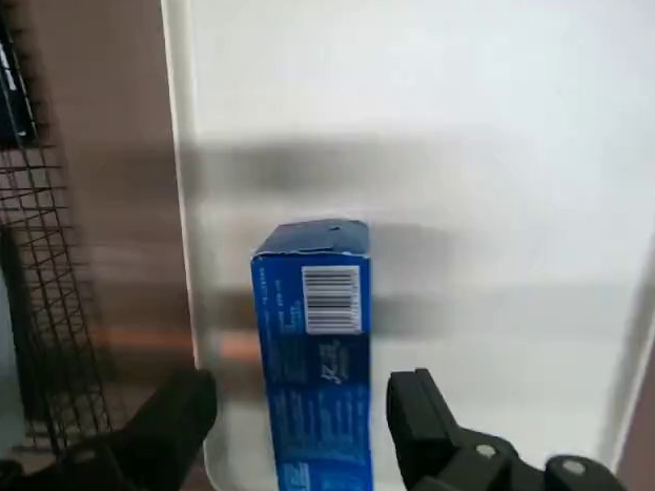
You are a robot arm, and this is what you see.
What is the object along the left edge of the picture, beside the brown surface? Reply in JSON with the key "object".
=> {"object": "black wire mesh basket"}
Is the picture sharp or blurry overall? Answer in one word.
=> Blurry
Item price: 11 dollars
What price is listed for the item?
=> 11 dollars
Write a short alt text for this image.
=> A blue box with a barcode stands on a white surface between two black gripper fingers.
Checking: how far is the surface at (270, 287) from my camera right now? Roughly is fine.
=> 185 millimeters
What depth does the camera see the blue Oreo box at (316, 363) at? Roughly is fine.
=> 194 millimeters
